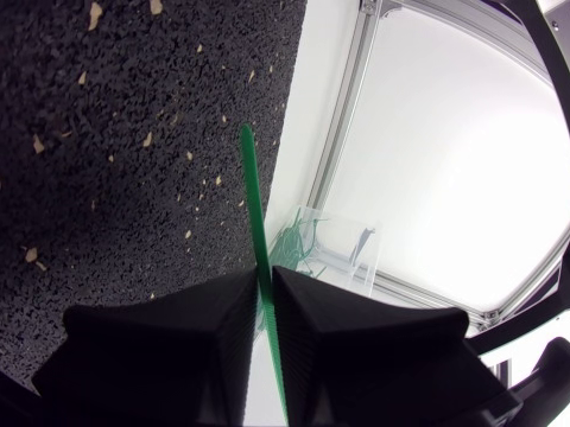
[request] Work out whether the surface at column 448, row 27 or the surface at column 127, row 202 is the more distant one.
[reply] The surface at column 448, row 27
[request] How far from the surface at column 127, row 202 is the surface at column 213, row 269?
[reply] Around 12.6 cm
[request] In this picture, how far from the camera is the surface at column 219, row 259?
[reply] Around 20.9 cm
